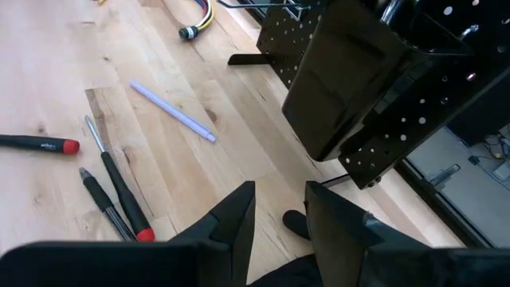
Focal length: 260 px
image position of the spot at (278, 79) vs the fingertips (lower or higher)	higher
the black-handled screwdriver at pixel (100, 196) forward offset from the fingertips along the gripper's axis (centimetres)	11.0
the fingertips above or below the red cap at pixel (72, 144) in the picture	below
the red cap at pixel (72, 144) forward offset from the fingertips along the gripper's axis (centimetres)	14.4
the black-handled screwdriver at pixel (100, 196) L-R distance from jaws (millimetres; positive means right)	-156
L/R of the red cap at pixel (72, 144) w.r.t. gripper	left
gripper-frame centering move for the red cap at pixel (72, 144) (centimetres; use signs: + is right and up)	-19.6, -3.5
